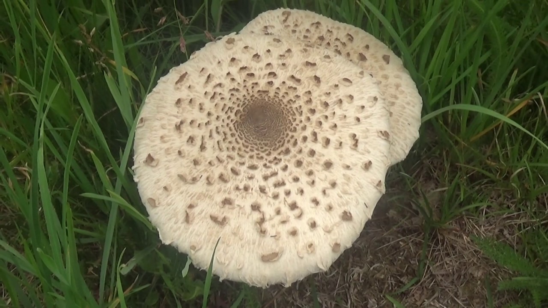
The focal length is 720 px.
* **distance from camera to the mushroom cap center at column 264, row 124:** 491 millimeters.
* **the mushroom cap center at column 264, row 124 width across:** 39 millimeters.
